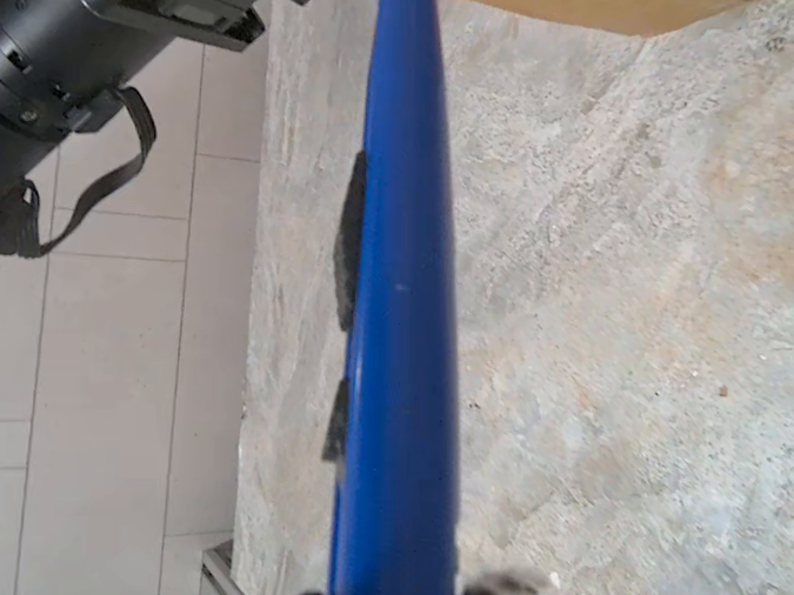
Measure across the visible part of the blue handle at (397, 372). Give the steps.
True size ≈ 1.3 cm
Opposite edges: (345, 372), (455, 374)
Apparent size = √((455 - 345)² + (374 - 372)²) = 110 px
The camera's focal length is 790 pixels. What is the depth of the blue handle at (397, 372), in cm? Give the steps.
Distance = focal length · true size / apparent size = 790 · 1.3 / 110 = 9.3 cm
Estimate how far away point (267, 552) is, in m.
0.613
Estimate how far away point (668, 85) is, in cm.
29.9
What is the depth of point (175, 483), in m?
0.740
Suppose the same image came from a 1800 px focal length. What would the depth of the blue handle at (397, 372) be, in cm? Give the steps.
Distance = focal length · true size / apparent size = 1800 · 1.3 / 110 = 21.3 cm
